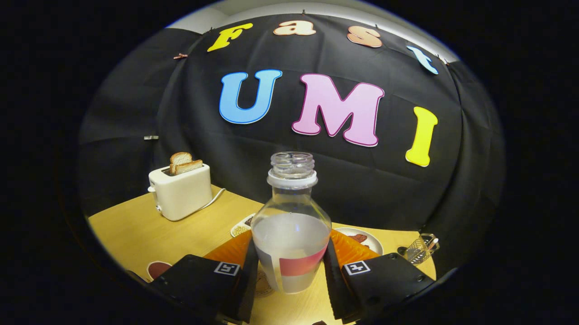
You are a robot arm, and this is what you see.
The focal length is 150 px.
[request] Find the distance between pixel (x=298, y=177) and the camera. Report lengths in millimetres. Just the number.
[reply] 91
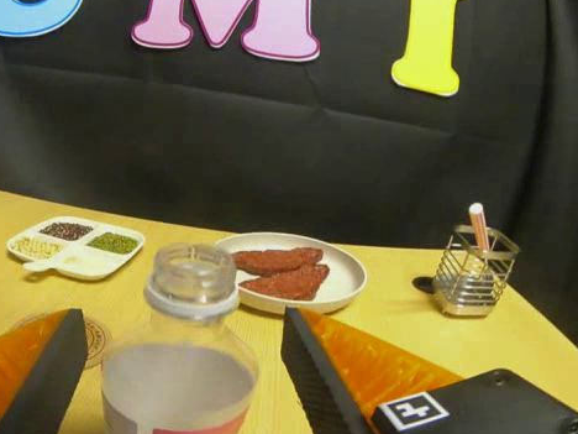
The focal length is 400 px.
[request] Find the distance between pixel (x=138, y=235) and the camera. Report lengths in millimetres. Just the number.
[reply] 457
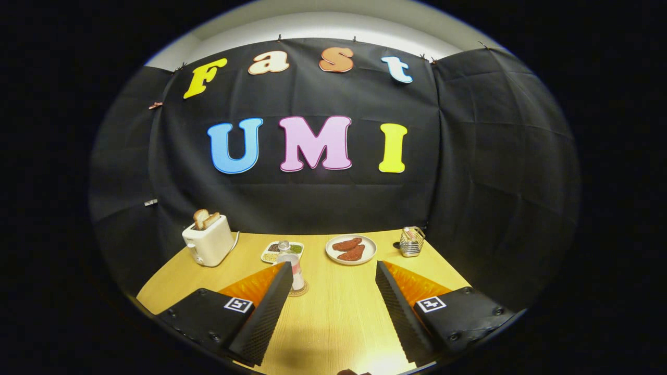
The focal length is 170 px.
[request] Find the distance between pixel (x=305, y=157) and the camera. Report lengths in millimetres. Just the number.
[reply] 766
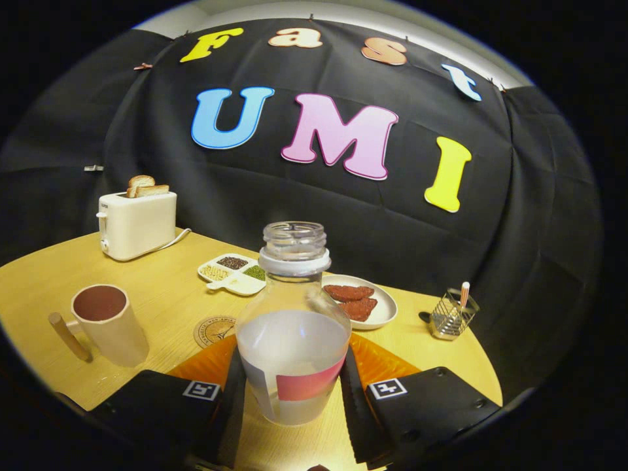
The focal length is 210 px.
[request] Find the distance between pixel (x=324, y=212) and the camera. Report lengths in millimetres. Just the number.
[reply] 648
